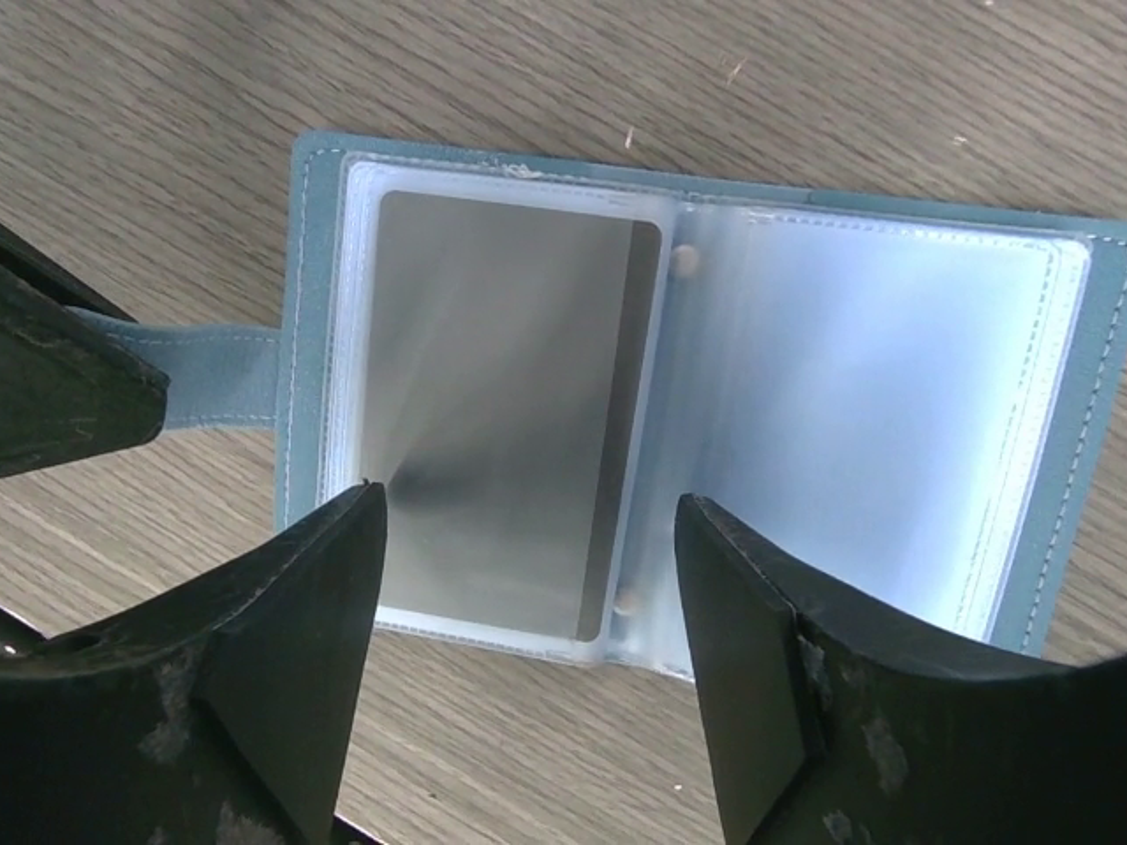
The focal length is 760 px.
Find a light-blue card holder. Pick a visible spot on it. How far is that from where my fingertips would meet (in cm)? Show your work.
Where the fingertips would meet: pixel (522, 512), depth ≈ 14.9 cm
Light-blue card holder: pixel (587, 342), depth ≈ 14.8 cm
Ahead = object depth - fingertip depth = 14.8 - 14.9 = -0.1 cm
Right of the fingertips ≈ 1.3 cm
Down from the fingertips ≈ -3.3 cm
Straight-line distance = sqrt(ahead^2 + right^2 + down^2) = sqrt((-0.1)^2 + 1.3^2 + (-3.3)^2) = 3.5 cm
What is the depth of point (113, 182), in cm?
16.6
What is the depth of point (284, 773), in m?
0.10
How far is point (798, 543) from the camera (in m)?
0.15
